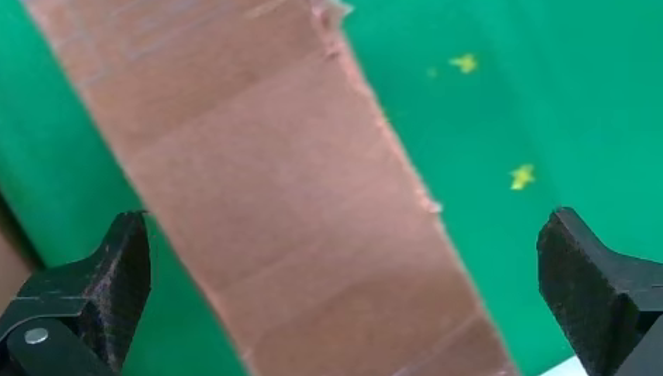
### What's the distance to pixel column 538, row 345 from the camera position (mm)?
435

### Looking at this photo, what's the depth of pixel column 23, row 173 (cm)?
34.3

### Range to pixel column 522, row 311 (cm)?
42.7

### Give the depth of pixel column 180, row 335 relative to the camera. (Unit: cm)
38.1

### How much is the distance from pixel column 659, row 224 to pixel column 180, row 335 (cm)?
33.4

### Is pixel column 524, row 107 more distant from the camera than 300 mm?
Yes.

